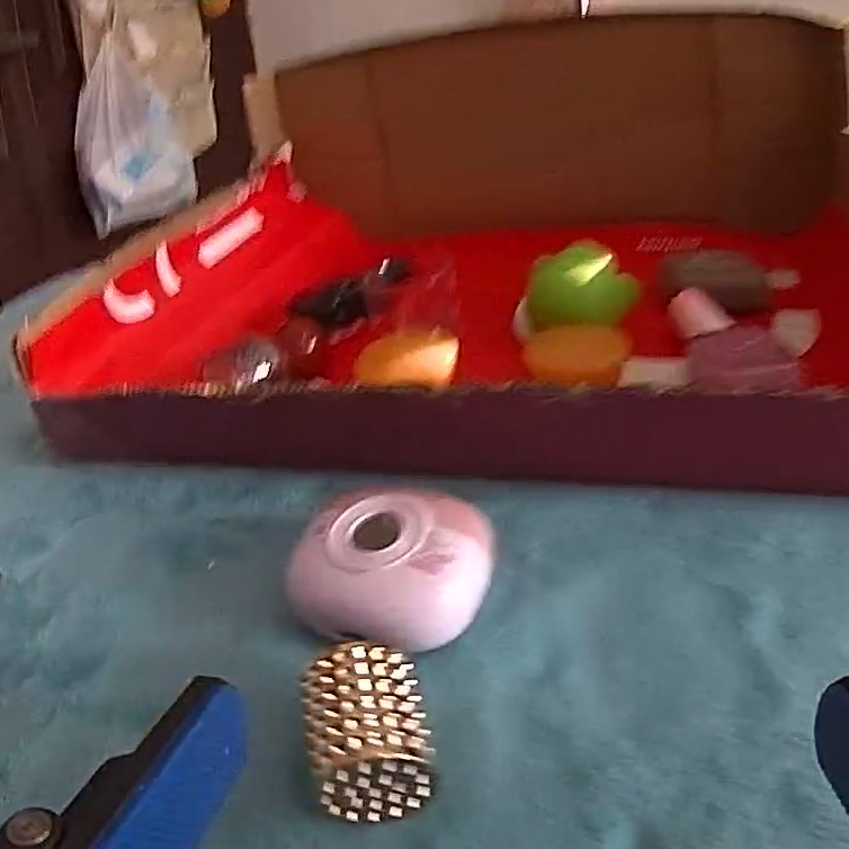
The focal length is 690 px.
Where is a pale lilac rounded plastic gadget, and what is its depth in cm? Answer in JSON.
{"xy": [394, 565], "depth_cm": 15.8}
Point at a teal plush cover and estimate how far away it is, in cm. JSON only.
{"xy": [696, 831], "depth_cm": 11.9}
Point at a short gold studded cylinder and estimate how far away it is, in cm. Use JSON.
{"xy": [371, 736], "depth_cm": 12.1}
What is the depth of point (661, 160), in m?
0.372
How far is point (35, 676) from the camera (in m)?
0.162
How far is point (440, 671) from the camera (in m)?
0.159
